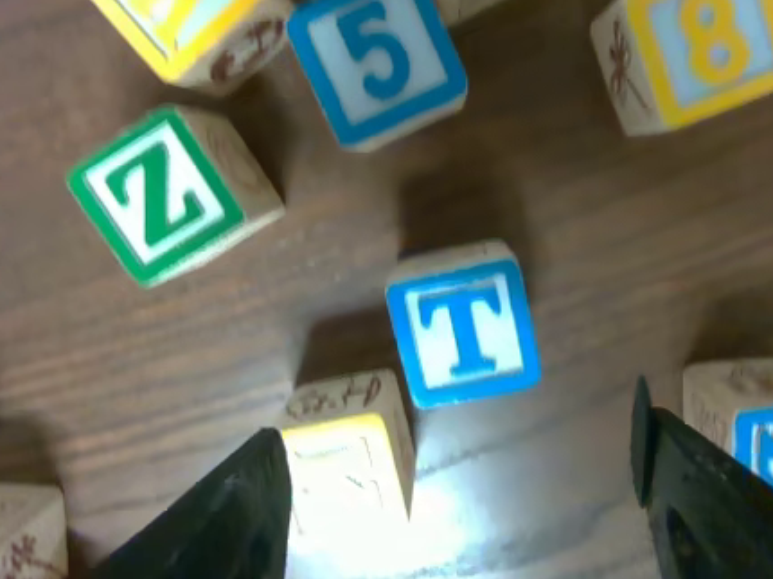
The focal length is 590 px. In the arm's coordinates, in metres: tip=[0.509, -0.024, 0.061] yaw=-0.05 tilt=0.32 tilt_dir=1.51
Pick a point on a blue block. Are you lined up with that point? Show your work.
Blue block: at (461, 310)
Spot straight below the gripper: (448, 394)
Gap right in the picture ≈ 0.002 m
Gap up in the picture ≈ 0.019 m
Picture right, in the arm's axes = (cos(yaw), sin(yaw)) = (cos(-0.05), sin(-0.05)) = (0.999, -0.050)
Picture up, in the arm's axes = (-sin(yaw), cos(yaw)) = (0.050, 0.999)
Move = gap right · picture right + gap up · picture up = 0.002 · (0.999, -0.050) + 0.019 · (0.050, 0.999) = (0.003, 0.019) m
New position = tip + move = (0.509, -0.024) + (0.003, 0.019) = (0.512, -0.005) m
Length of the move = √(0.003² + 0.019²) = 0.019 m
Lined up (within 0.02 m)? 0.019 < 0.02, so yes
